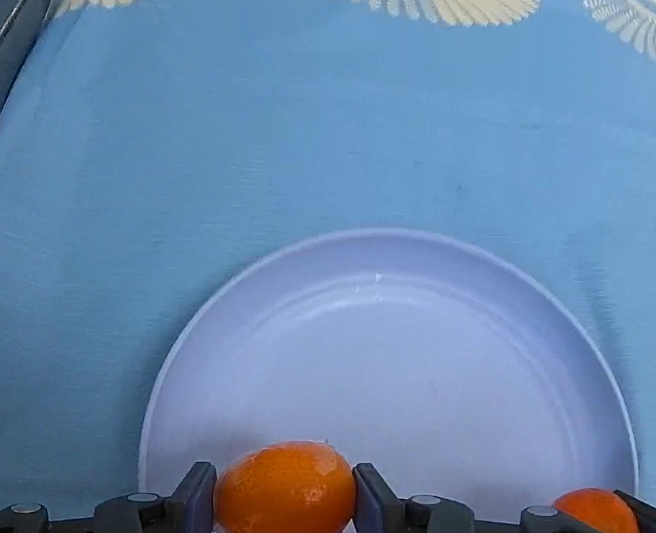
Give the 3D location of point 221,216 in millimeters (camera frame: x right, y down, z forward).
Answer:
(-51, -25, 252)

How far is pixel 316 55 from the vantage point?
331mm

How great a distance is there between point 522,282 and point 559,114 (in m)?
0.174

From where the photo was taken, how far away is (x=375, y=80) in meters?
0.323

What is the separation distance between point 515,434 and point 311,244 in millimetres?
115

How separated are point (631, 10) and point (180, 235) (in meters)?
0.513

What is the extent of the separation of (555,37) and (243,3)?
249mm

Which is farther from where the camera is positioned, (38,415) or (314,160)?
(314,160)

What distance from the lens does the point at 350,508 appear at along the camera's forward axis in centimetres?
12.5

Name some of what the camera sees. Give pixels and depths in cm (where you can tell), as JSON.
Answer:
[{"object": "oval orange kumquat", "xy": [284, 498], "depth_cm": 11.9}, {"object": "pale lilac plate", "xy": [388, 311], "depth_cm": 22.5}, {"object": "mandarin", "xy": [597, 516]}]

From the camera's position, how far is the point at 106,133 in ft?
0.890

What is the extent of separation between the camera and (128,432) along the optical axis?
18.8 centimetres

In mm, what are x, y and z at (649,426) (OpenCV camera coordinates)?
(159, 71, 218)

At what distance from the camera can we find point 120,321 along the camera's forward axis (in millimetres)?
213

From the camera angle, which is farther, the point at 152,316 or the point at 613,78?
the point at 613,78

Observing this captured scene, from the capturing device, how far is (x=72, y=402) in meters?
0.190

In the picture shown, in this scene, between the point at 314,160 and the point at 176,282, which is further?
the point at 314,160

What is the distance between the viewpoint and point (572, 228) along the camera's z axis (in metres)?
0.281
